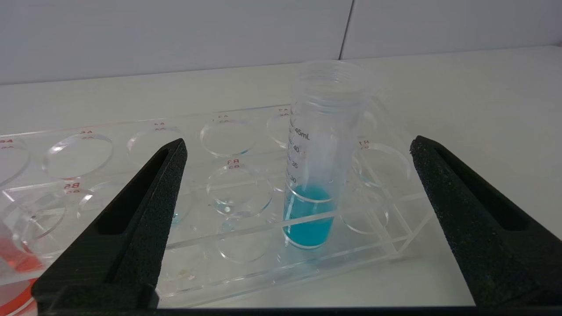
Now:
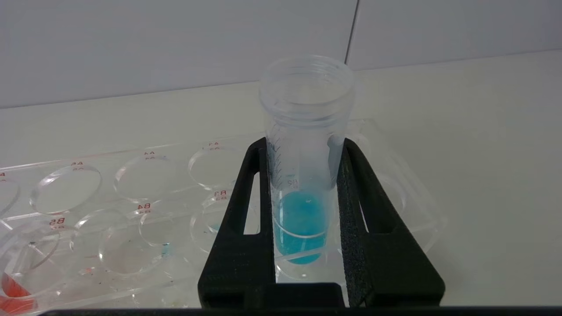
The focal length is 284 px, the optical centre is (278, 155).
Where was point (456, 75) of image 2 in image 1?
[420, 62]
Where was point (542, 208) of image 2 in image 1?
[492, 178]
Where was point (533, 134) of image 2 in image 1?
[487, 114]
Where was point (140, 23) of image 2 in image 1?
out of view
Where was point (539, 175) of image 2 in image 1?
[490, 150]
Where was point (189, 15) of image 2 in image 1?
out of view
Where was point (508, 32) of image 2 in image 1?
[465, 22]
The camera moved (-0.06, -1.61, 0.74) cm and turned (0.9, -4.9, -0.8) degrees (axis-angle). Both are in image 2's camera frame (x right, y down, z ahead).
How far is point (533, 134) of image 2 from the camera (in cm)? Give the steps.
Same point in image 1: (487, 114)
Lens distortion: small
Corrected for the turn = (487, 114) rotated by (-0.9, 4.9, 0.8) degrees = (527, 119)
Shift in y = 119 - 134 = -15 px
Pixels from centre = 119 - 155 = -36 px
Depth = (focal length * move down - pixels from centre * move ahead) / shift = (284 * (-1.61) - (-36) * 0.74) / (-15) = (-457.24 - (-26.64)) / (-15) = -430.6 / (-15) = 28.7 cm
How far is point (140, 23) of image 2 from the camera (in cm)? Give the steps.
Same point in image 1: out of view, so can't triangulate
Estimated depth ≈ 27.0 cm
